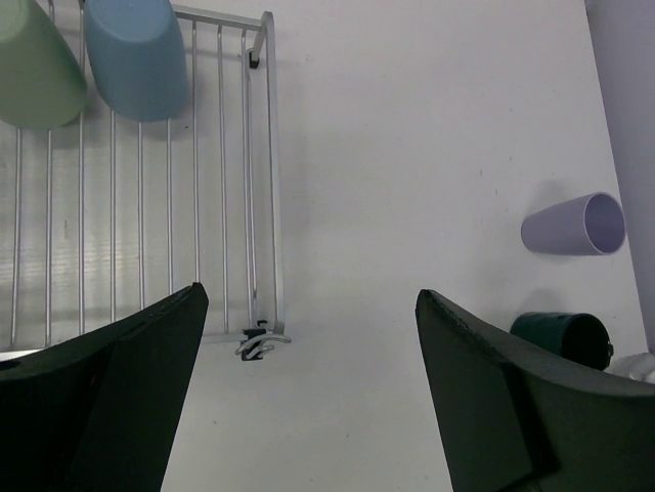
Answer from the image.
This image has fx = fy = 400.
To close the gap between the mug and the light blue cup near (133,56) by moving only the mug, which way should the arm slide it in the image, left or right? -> left
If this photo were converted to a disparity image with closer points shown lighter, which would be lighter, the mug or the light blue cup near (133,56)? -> the light blue cup
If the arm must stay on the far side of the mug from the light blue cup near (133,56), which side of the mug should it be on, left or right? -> right
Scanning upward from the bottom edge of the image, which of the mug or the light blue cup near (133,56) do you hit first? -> the mug
